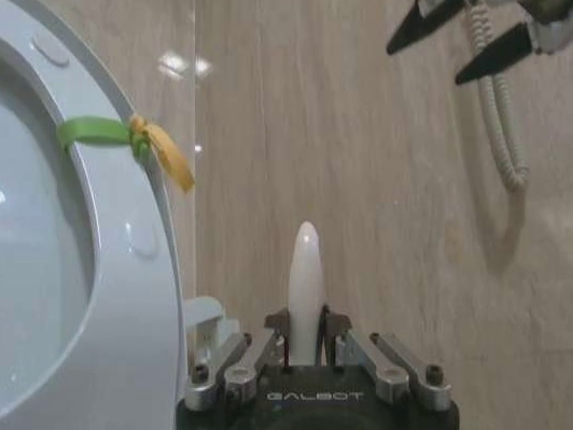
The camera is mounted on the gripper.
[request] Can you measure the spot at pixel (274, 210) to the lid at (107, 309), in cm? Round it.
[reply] Around 43 cm
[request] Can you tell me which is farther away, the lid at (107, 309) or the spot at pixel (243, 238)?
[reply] The spot at pixel (243, 238)
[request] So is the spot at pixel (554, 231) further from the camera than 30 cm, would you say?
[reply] Yes
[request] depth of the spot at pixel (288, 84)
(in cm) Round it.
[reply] Around 75 cm
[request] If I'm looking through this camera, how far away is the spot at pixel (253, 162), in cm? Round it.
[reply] Around 79 cm
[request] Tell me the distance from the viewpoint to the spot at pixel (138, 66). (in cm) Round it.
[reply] Around 86 cm
